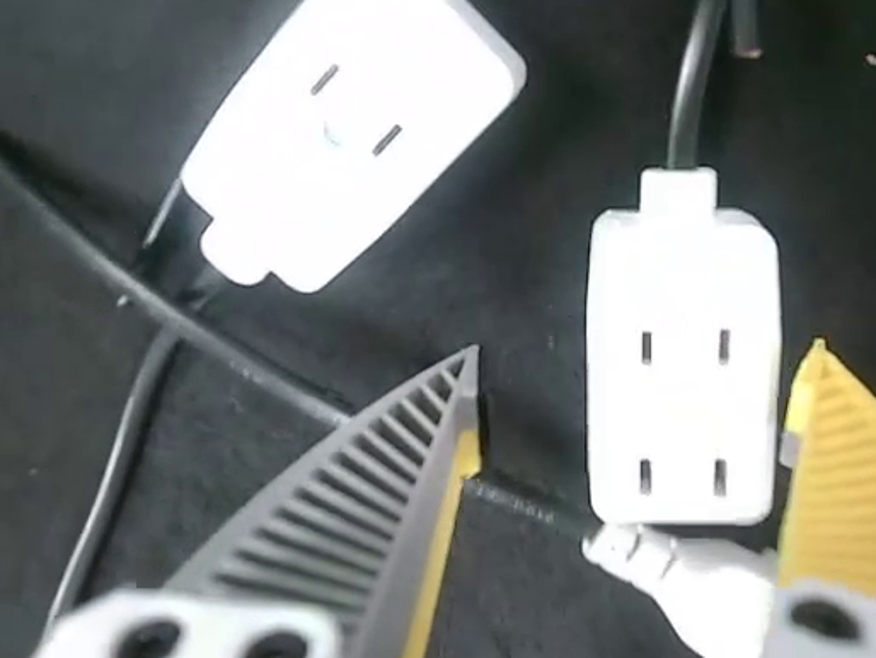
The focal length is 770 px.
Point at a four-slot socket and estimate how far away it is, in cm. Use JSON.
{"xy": [682, 365], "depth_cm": 11.5}
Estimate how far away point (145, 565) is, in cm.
15.6
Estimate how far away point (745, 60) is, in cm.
12.6
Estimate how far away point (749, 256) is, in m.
0.111
